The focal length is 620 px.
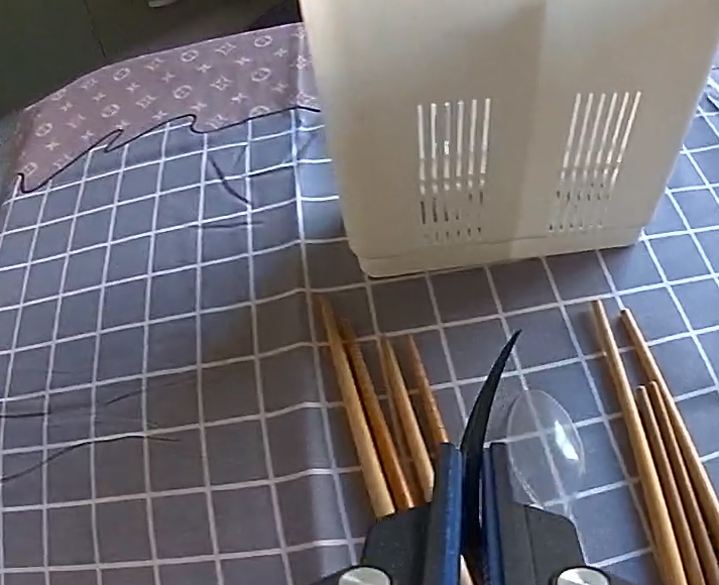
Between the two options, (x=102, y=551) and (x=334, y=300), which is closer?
(x=102, y=551)

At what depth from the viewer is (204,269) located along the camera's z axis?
0.291 m

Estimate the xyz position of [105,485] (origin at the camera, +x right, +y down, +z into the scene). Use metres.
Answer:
(-0.108, 0.077, 0.234)

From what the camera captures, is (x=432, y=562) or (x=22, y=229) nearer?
(x=432, y=562)

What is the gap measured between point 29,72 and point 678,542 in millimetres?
1811

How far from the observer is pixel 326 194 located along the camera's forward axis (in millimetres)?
307

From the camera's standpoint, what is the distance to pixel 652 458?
0.690 feet

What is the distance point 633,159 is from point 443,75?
3.45 inches

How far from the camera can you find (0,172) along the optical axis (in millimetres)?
1512

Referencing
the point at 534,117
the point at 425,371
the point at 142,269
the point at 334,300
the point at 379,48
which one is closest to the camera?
the point at 379,48

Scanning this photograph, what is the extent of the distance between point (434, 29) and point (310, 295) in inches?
5.37

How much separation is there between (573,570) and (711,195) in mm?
273

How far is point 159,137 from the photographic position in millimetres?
353

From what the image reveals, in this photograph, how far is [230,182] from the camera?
32.2 centimetres

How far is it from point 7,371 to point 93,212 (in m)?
0.101

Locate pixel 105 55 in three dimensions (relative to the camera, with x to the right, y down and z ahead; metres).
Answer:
(-0.748, -0.665, 1.584)

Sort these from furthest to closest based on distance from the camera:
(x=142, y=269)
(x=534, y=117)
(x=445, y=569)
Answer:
1. (x=142, y=269)
2. (x=534, y=117)
3. (x=445, y=569)

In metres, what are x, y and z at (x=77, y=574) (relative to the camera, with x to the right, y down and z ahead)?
(-0.118, 0.109, 0.213)

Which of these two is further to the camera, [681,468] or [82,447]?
[82,447]

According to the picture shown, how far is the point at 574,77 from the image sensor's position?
0.183 m

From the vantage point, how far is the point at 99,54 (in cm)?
157.5

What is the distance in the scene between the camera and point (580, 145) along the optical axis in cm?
20.9

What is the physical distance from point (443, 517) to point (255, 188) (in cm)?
24.8
